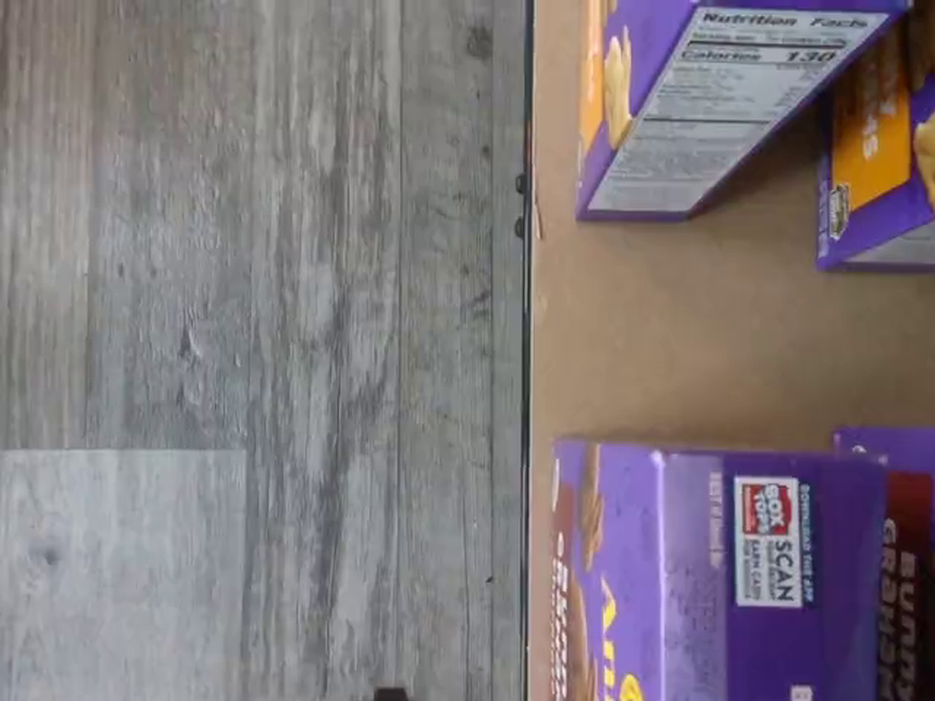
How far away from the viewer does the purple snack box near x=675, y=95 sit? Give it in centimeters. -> 23.8 centimeters.
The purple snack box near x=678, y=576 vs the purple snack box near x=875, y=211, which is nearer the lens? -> The purple snack box near x=678, y=576.
